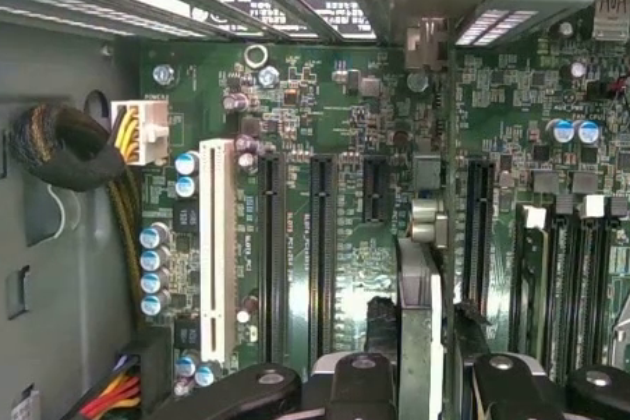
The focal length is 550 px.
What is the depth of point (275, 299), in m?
0.221
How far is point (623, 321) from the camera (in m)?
0.220
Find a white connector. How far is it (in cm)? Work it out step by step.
Pixel: (151, 110)
Opposite edges: (140, 101), (140, 165)
Size in pixels = 165 - 101 = 64 px
Actual size ~ 2.3 cm
Depth = focal length * actual size / size in pixels = 550 * 2.3 / 64 = 19.8 cm
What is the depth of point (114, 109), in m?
0.194
